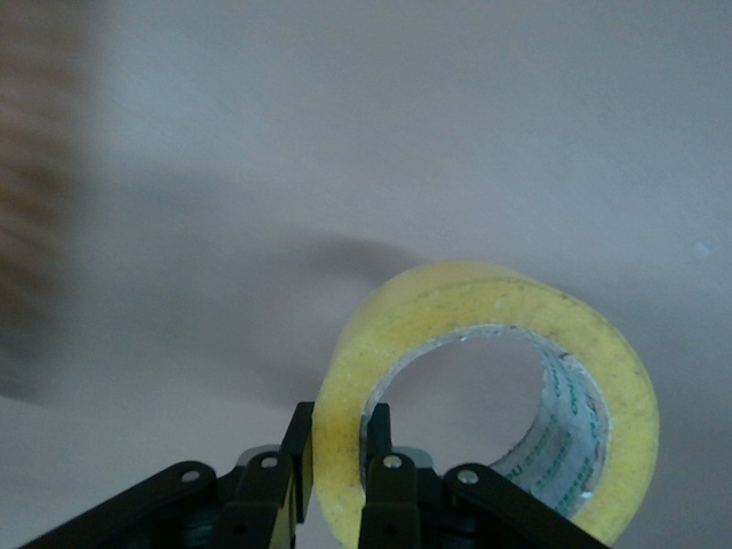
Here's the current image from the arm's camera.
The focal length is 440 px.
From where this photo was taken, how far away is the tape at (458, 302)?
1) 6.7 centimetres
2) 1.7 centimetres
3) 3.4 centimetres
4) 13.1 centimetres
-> 4
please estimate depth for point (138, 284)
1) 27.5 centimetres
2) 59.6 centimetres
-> 1
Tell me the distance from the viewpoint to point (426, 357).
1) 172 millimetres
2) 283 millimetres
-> 2
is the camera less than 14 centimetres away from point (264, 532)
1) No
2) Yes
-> 2
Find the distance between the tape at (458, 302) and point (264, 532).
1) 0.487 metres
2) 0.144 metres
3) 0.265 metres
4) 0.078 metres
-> 4
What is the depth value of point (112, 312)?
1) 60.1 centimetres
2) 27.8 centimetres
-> 2
